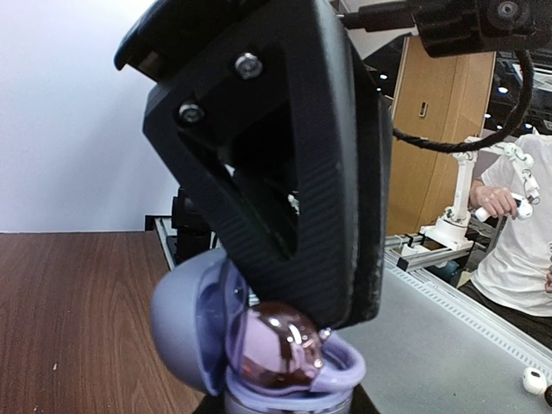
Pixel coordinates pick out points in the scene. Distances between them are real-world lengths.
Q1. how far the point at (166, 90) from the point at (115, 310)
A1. 38 centimetres.

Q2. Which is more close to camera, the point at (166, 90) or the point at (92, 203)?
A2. The point at (166, 90).

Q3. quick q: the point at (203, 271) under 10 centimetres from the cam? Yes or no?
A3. Yes.

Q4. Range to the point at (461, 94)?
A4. 215 centimetres.

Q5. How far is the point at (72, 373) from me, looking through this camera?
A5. 23 centimetres.

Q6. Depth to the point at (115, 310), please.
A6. 35 centimetres.

